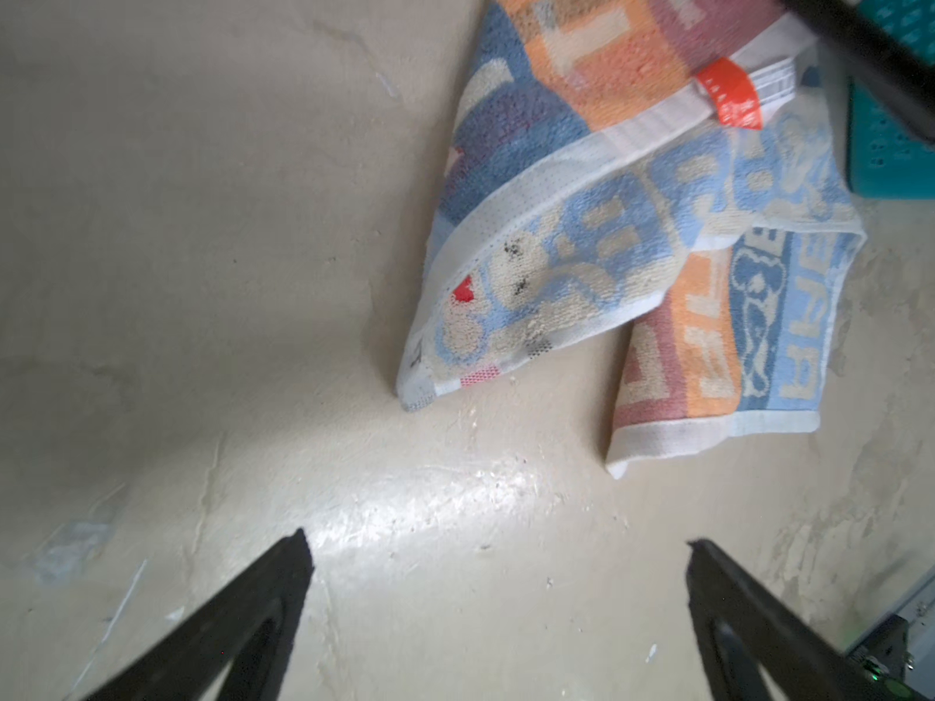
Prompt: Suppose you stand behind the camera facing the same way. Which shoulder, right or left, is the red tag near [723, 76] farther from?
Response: Left

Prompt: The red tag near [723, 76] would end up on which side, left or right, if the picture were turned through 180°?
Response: Left

